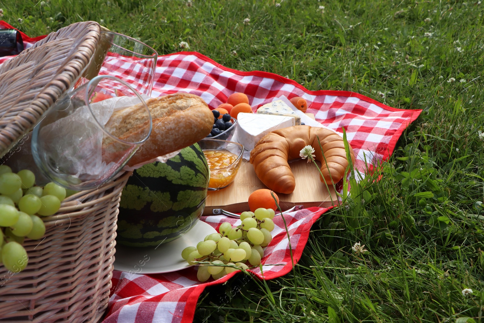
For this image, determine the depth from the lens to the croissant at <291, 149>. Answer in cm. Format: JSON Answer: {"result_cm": 103.5}
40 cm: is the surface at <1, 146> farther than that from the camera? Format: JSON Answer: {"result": true}
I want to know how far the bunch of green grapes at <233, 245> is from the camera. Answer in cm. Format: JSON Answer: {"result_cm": 78.2}
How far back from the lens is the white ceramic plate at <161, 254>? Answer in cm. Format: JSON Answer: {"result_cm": 82.1}
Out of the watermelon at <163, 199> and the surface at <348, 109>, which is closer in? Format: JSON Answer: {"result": "watermelon at <163, 199>"}
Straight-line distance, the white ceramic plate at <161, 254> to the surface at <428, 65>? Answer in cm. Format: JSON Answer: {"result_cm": 85.6}
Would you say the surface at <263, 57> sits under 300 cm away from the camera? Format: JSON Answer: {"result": true}
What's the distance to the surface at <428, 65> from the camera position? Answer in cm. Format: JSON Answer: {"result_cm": 134.6}
